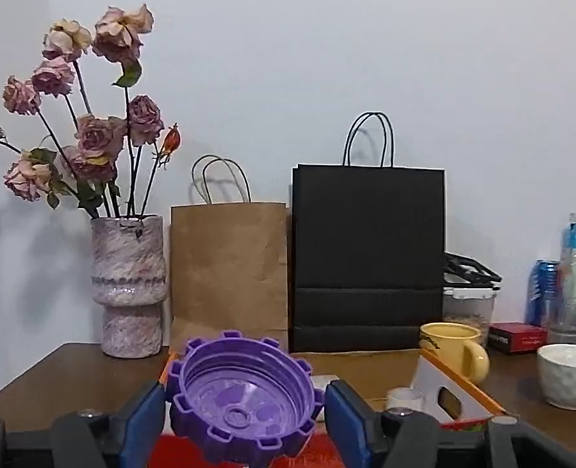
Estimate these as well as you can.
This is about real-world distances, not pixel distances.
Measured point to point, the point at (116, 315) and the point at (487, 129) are 78.0 centimetres apart.
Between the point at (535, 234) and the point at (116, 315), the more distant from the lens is the point at (535, 234).
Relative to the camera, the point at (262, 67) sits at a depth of 85.7 centimetres.
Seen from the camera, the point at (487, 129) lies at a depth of 88.0 centimetres.
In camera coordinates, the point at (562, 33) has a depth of 87.5 centimetres.
